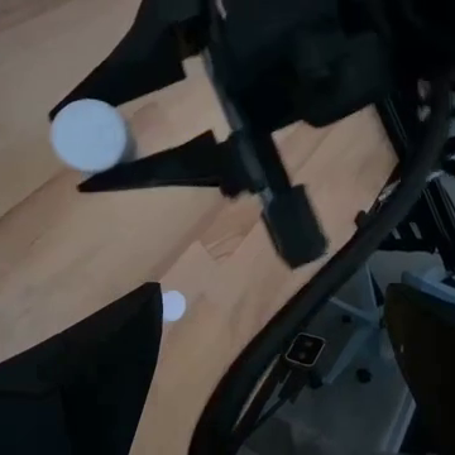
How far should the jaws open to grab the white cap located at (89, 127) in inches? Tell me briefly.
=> Just about 1.3 in.
